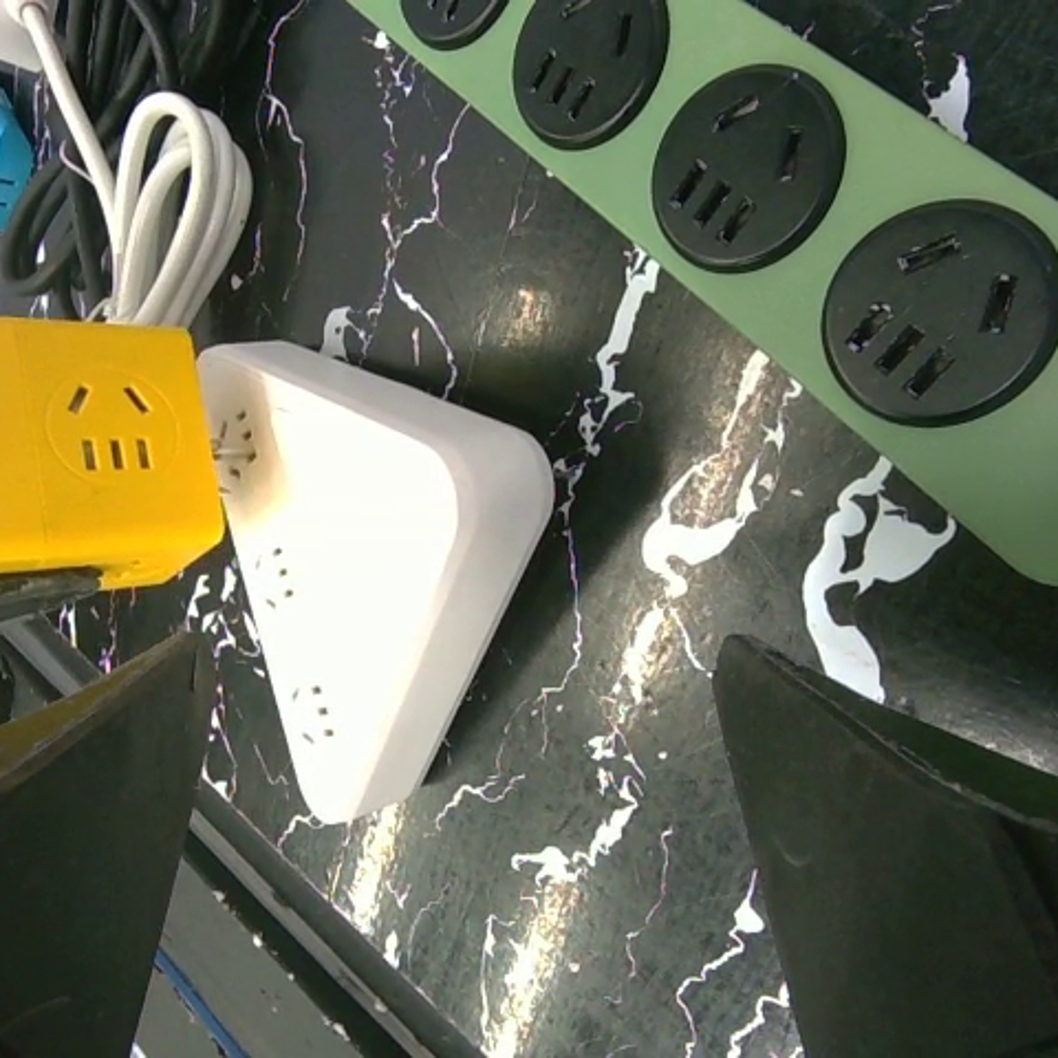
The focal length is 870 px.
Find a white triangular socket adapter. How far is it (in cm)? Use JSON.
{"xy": [389, 508], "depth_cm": 20.4}
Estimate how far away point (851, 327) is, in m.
0.149
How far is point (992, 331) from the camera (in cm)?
13.6
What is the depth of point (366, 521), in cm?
21.3
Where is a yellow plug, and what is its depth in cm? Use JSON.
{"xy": [65, 428], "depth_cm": 20.3}
